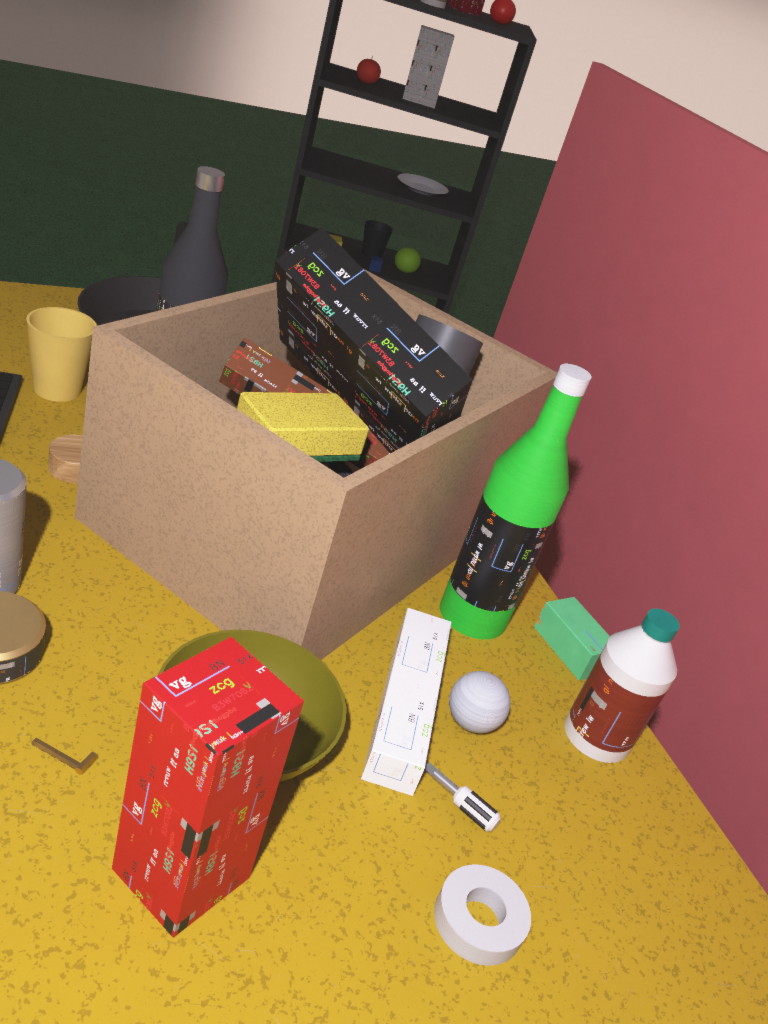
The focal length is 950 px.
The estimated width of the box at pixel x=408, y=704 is 4.8cm.
